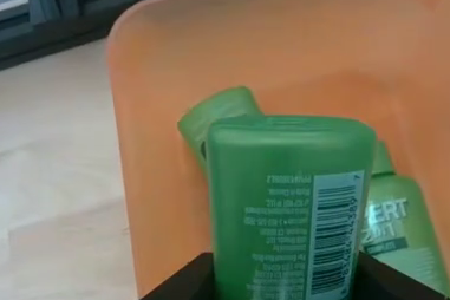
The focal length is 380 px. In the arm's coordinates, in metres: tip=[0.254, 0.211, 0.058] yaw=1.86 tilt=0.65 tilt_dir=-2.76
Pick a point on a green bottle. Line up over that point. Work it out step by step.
Green bottle: pixel (284, 258)
Going straight down, the gripper lands at: (283, 263)
Gap right in the picture ≈ -0.001 m
Gap up in the picture ≈ -0.003 m
Picture right, in the arm's axes = (cos(yaw), sin(yaw)) = (cos(1.86), sin(1.86)) = (-0.285, 0.958)
Picture up, in the arm's axes = (-sin(yaw), cos(yaw)) = (-0.958, -0.285)
Move = gap right × picture right + gap up × picture up = -0.001 × (-0.285, 0.958) + (-0.003) × (-0.958, -0.285) = (0.003, 0.000) m
Goal = tip + move = (0.254, 0.211) + (0.003, 0.000) = (0.257, 0.211) m
Length of the move = √(0.003² + 0.000²) = 0.003 m
Already lined up (within 0.02 m)? 0.003 < 0.02, so yes
